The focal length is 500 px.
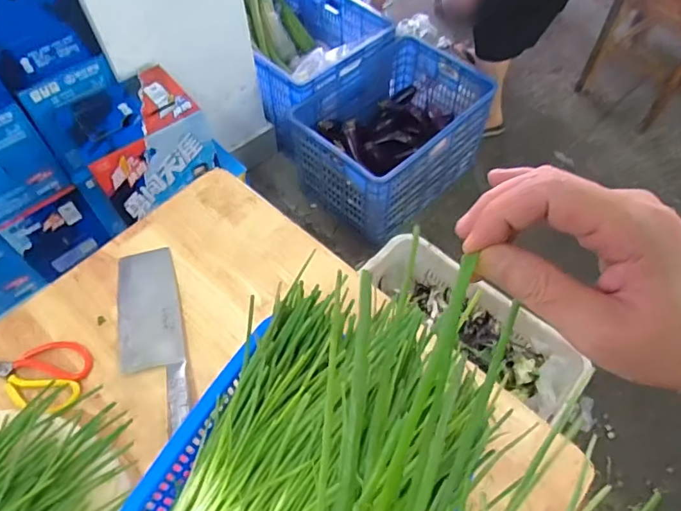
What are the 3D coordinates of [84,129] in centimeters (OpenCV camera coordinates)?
(-61.1, -30.1, 121.7)

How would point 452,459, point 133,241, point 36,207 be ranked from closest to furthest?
point 452,459 → point 133,241 → point 36,207

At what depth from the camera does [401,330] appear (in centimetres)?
58.5

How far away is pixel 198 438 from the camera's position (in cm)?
57.6

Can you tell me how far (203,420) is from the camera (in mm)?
579

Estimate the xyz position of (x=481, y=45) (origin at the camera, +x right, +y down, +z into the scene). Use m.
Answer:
(0.479, -0.713, 1.696)

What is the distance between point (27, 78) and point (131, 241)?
2.063 ft

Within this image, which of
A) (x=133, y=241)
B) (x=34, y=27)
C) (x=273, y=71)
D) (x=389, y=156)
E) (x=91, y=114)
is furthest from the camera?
(x=389, y=156)

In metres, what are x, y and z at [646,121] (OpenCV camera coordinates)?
(1.227, -0.538, 1.983)

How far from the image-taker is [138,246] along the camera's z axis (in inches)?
32.82

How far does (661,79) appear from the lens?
1875 millimetres

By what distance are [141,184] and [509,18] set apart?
1.23 meters

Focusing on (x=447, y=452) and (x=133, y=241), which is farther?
(x=133, y=241)

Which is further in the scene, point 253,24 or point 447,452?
point 253,24

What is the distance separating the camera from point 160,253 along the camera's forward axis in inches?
32.70

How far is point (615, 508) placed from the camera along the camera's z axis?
1.35 meters

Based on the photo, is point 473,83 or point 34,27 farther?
point 473,83

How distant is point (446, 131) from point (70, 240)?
1194 mm

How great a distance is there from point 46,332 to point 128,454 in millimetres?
241

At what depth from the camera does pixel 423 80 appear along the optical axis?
1854 millimetres

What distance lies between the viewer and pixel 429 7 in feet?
8.29

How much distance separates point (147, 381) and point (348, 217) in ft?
3.46

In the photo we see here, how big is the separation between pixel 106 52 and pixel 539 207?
4.447ft
